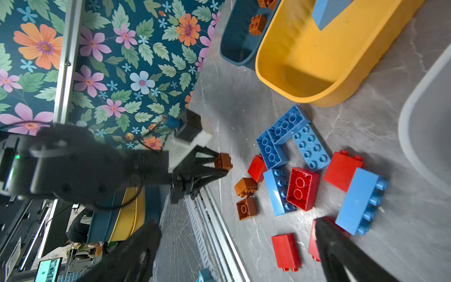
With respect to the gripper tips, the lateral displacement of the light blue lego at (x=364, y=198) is 0.13 m right.
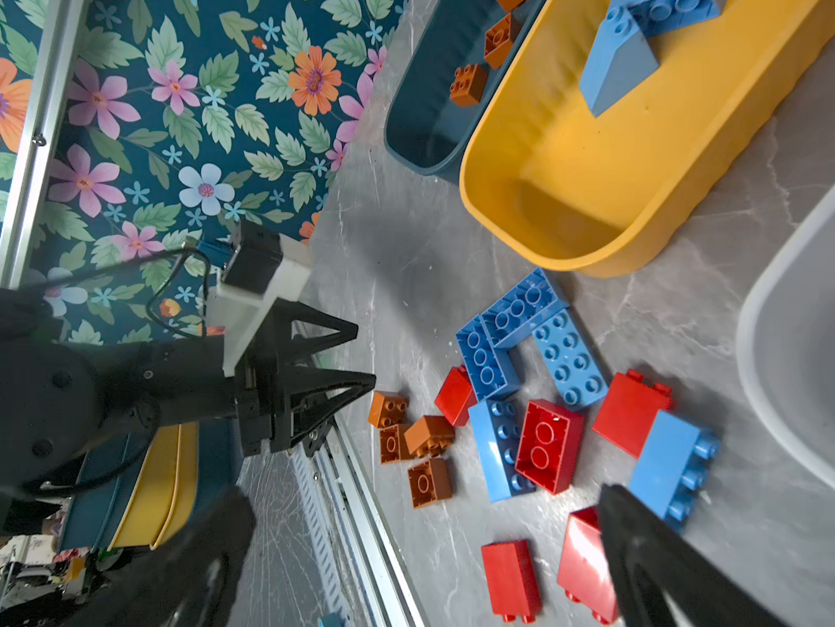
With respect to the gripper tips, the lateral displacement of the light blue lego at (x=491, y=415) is 0.06 m right.
